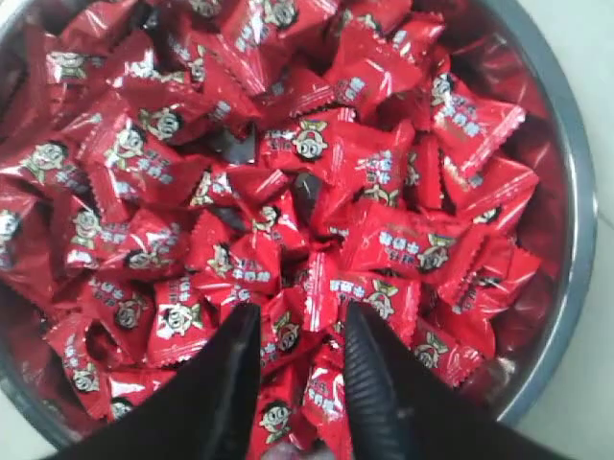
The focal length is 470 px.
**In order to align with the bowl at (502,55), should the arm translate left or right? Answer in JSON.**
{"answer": "right"}

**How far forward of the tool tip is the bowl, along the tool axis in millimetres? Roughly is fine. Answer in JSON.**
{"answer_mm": 62}

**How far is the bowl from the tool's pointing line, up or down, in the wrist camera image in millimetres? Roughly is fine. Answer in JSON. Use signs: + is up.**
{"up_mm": 65}

